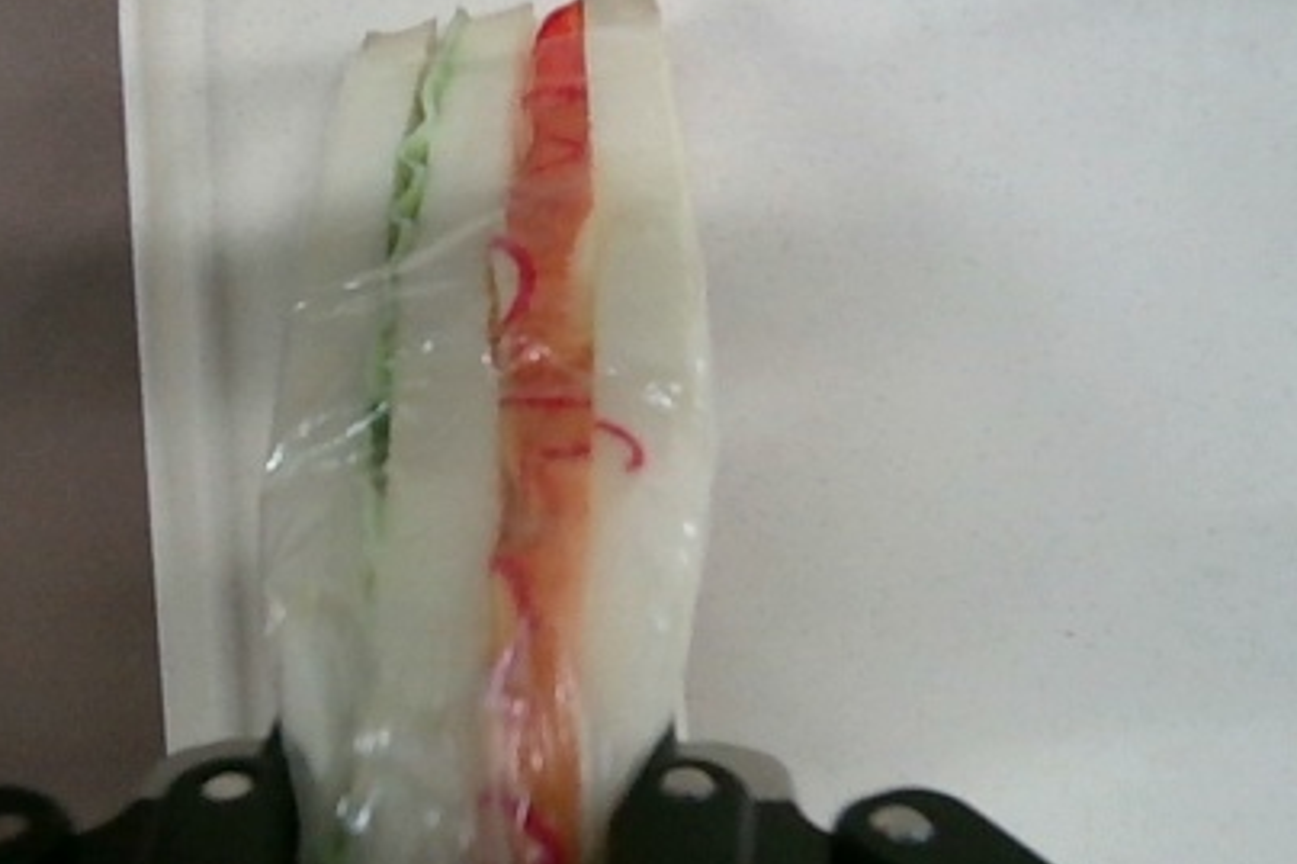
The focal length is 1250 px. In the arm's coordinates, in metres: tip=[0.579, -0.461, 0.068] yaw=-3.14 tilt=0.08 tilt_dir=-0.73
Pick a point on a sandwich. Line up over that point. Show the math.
Sandwich: at (502, 464)
Spot straight below the gripper: (497, 685)
Gap right in the image ≈ 0.007 m
Gap up in the image ≈ 0.039 m
Image right, in the arm's axes = (cos(yaw), sin(yaw)) = (cos(-3.14), sin(-3.14)) = (-1.000, -0.002)
Image up, in the arm's axes = (-sin(yaw), cos(yaw)) = (0.002, -1.000)
Move = gap right * image right + gap up * image up = 0.007 * (-1.000, -0.002) + 0.039 * (0.002, -1.000) = (-0.007, -0.039) m
Target = tip + move = (0.579, -0.461) + (-0.007, -0.039) = (0.572, -0.500) m
Distance to move = sqrt((-0.007)^2 + (-0.039)^2) = 0.040 m
Lined up to begin with (within 0.02 m)? 0.040 >= 0.02, so no
